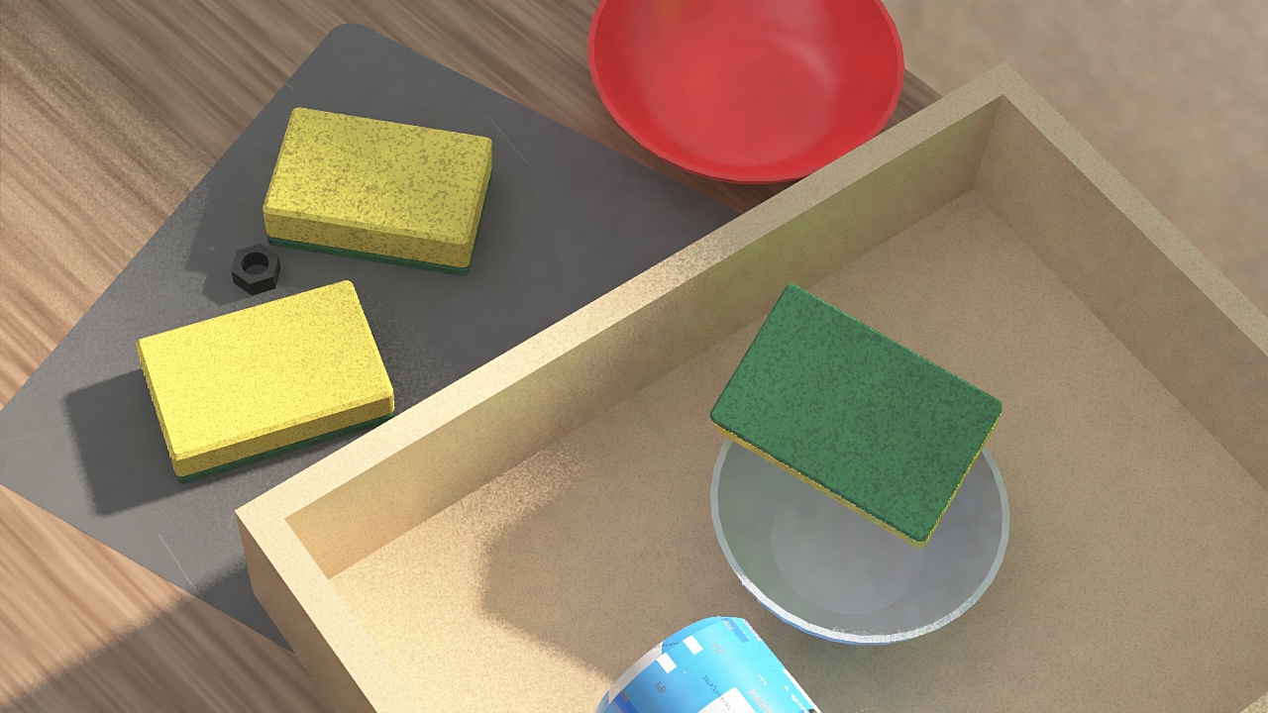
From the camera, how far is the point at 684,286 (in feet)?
2.896

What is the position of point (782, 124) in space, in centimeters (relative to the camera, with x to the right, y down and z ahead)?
(7.1, -11.2, 101.6)

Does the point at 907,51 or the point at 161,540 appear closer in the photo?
the point at 161,540

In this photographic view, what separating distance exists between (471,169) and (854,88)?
0.194 meters

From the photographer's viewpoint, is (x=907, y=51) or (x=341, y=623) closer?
(x=341, y=623)

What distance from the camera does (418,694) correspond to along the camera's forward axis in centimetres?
85.4

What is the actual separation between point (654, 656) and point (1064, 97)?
746 mm

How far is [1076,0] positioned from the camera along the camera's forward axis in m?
1.351

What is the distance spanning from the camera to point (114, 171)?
984 millimetres

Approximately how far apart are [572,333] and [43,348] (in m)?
0.246

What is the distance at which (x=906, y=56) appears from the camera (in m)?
1.515

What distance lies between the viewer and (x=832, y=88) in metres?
1.025

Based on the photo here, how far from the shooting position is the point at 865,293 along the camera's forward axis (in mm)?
969

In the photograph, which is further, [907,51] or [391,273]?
[907,51]

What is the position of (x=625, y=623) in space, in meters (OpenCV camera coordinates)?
(-0.003, 0.111, 0.876)

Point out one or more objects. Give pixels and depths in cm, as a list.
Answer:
- sponge (856, 415): 83.7 cm

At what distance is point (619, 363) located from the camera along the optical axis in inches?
35.43

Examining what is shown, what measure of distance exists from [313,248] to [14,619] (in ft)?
0.703
